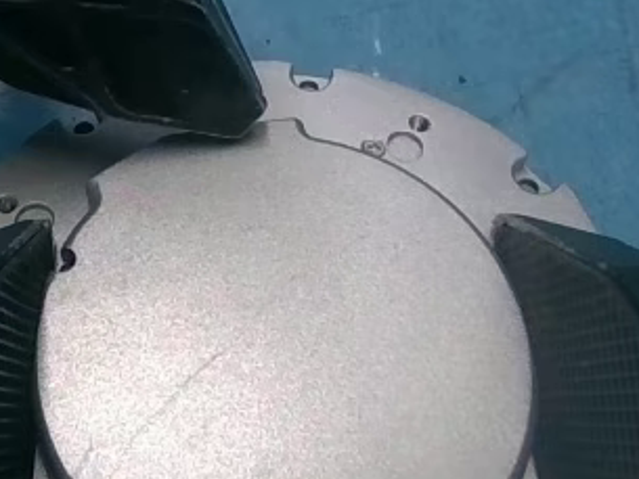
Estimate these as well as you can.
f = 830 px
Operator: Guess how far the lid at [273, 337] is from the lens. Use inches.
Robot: Close to 3.6 in.
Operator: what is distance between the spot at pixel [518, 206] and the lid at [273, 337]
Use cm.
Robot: Roughly 4.0 cm.
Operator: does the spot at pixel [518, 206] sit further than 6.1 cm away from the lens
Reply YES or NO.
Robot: YES.
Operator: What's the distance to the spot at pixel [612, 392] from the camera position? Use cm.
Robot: It's roughly 8.4 cm from the lens.
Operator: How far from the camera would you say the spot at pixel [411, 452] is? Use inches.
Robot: 3.5 in, roughly.
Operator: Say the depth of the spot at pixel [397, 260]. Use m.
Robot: The spot at pixel [397, 260] sits about 0.100 m away.
